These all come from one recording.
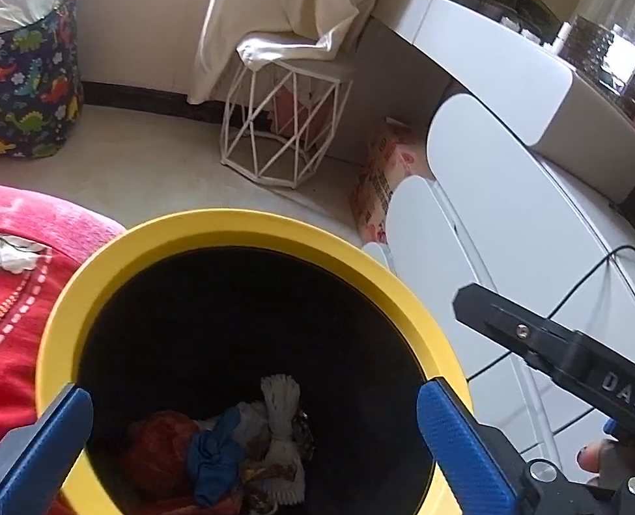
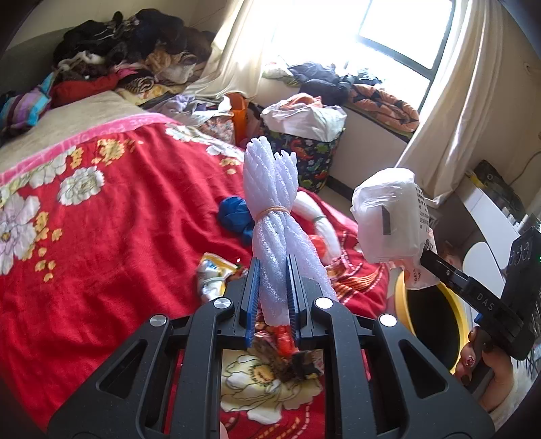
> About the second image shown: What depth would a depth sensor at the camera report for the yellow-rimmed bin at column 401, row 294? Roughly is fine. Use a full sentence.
From the lens, the yellow-rimmed bin at column 401, row 294 is about 279 mm away.
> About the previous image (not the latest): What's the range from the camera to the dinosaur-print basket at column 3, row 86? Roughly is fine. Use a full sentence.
Seen from the camera, the dinosaur-print basket at column 3, row 86 lies at a depth of 727 mm.
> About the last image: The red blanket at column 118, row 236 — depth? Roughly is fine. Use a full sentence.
Measured from the camera, the red blanket at column 118, row 236 is 222 mm away.
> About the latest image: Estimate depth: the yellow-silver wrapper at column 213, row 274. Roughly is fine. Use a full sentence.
The distance from the camera to the yellow-silver wrapper at column 213, row 274 comes out to 212 mm.
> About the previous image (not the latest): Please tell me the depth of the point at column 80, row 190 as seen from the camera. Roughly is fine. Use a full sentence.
The point at column 80, row 190 is at a depth of 960 mm.
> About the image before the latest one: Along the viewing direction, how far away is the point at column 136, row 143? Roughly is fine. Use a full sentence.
Looking through the camera, the point at column 136, row 143 is about 1180 mm away.
